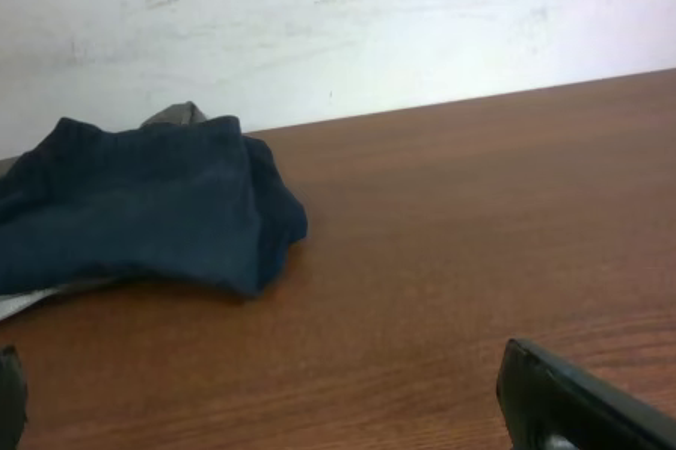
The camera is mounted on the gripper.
Laterally, the navy garment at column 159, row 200 lies away from the gripper tips by 8.8 centimetres to the left.
Judging by eye, the navy garment is 40.4 centimetres from the camera.
